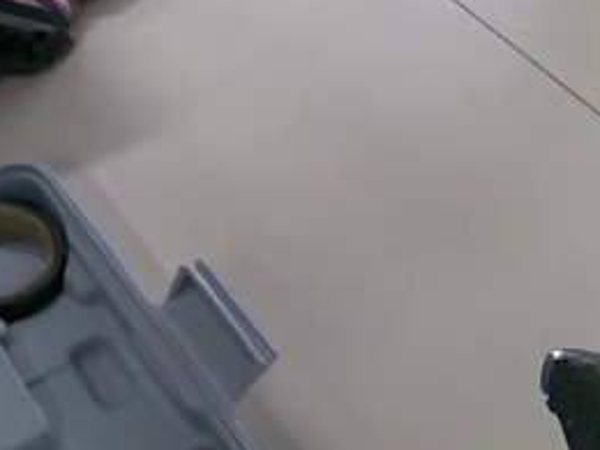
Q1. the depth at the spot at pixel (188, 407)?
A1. I'd estimate 24.5 centimetres.

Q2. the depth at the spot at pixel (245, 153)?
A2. I'd estimate 32.6 centimetres.

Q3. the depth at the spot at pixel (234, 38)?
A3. I'd estimate 36.6 centimetres.

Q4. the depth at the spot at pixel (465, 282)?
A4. I'd estimate 29.3 centimetres.

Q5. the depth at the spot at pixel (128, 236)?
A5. I'd estimate 29.8 centimetres.

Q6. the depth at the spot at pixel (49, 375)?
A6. I'd estimate 25.5 centimetres.

